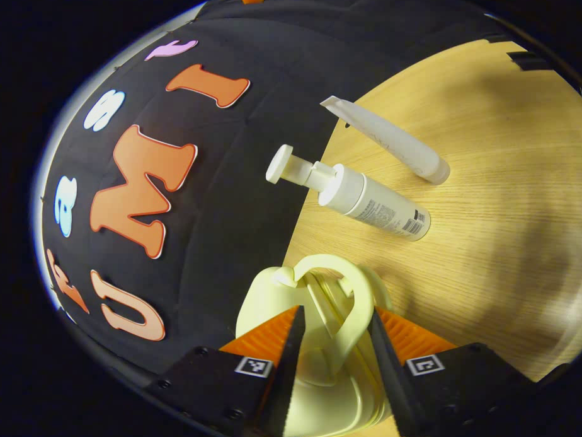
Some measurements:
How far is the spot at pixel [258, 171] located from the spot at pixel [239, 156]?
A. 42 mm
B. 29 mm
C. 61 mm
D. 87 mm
D

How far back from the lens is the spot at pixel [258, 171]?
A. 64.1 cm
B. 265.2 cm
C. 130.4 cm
A

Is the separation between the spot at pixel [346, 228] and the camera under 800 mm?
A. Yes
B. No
A

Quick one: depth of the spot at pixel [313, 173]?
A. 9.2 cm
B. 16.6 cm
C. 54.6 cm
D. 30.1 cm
B

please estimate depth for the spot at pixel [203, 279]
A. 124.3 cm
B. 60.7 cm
B

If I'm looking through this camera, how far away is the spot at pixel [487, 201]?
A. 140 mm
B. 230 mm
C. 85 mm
A

